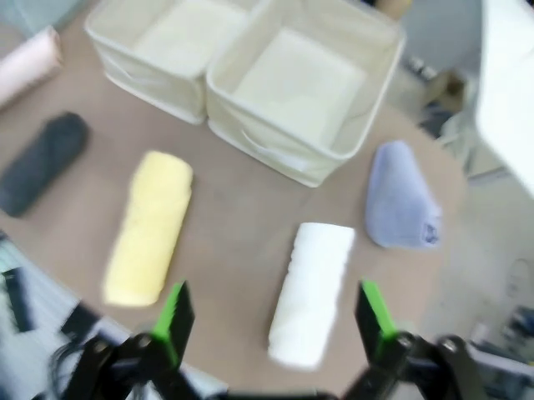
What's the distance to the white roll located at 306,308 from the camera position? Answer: 40.5 centimeters from the camera.
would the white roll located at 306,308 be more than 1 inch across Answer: Yes
